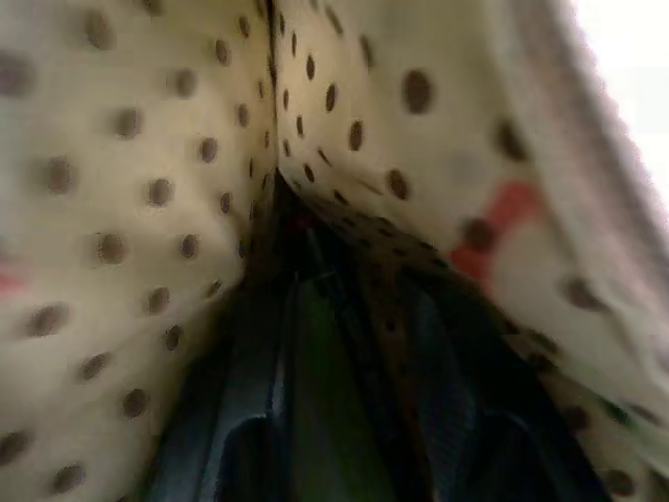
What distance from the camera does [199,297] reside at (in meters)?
0.067

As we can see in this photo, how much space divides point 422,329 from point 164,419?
0.048m

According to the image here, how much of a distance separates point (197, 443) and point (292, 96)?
6.5 centimetres

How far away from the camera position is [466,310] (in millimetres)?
74

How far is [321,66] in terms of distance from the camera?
0.071 m

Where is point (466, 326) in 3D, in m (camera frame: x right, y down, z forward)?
(0.024, 0.013, 0.071)

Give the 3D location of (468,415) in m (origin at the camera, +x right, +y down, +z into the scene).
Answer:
(0.021, 0.025, 0.061)

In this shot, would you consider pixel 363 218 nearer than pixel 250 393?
No

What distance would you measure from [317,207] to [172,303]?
0.152 feet

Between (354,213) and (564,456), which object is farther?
(354,213)

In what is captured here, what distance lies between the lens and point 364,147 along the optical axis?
0.213ft

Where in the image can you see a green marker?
(315, 409)

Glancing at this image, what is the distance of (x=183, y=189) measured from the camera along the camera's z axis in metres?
0.061

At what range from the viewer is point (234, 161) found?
0.072 m

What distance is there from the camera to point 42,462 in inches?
2.12

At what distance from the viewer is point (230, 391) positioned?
6.2cm

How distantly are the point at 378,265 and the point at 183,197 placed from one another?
0.053m
